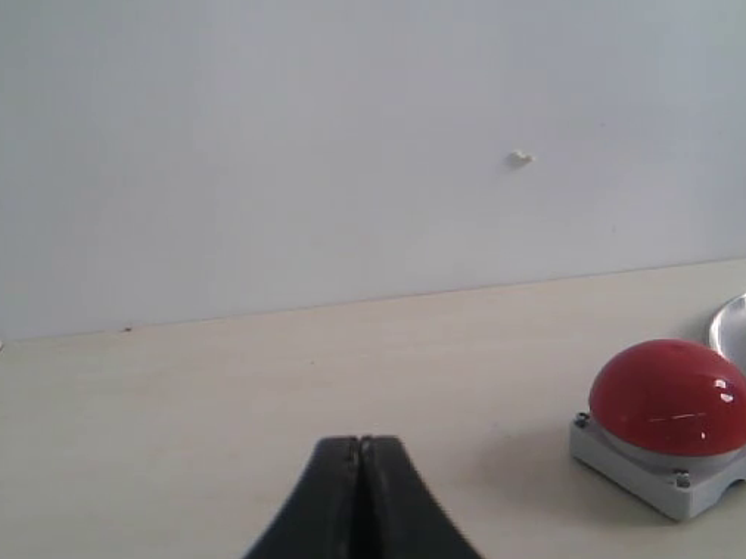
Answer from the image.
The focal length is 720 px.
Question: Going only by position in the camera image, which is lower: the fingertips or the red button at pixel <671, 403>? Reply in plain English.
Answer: In the camera image, the fingertips appear lower than the red button at pixel <671, 403>.

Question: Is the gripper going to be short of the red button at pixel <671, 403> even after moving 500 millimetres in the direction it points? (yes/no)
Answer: No.

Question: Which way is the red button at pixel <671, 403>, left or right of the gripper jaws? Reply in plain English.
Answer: Horizontally, the red button at pixel <671, 403> is offset from the gripper to the right.

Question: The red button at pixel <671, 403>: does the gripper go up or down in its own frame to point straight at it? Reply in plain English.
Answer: In the gripper's frame, pointing straight at the red button at pixel <671, 403> requires the gripper to move down.

